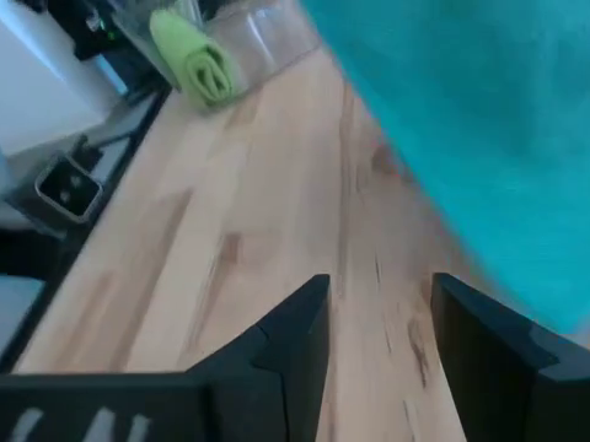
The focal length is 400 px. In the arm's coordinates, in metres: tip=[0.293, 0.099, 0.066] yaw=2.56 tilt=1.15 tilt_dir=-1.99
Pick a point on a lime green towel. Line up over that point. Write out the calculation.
Lime green towel: at (196, 57)
Going straight down, the gripper lands at: (437, 389)
Gap right in the picture ≈ -0.159 m
Gap up in the picture ≈ 0.293 m
Picture right, in the arm's axes = (cos(yaw), sin(yaw)) = (cos(2.56), sin(2.56)) = (-0.836, 0.549)
Picture up, in the arm's axes = (-sin(yaw), cos(yaw)) = (-0.549, -0.836)
Move = gap right · picture right + gap up · picture up = -0.159 · (-0.836, 0.549) + 0.293 · (-0.549, -0.836) = (-0.028, -0.332) m
Goal = tip + move = (0.293, 0.099) + (-0.028, -0.332) = (0.265, -0.233) m
Length of the move = √((-0.028)² + (-0.332)²) = 0.333 m
Already lined up (within 0.02 m)? 0.333 ≥ 0.02, so no
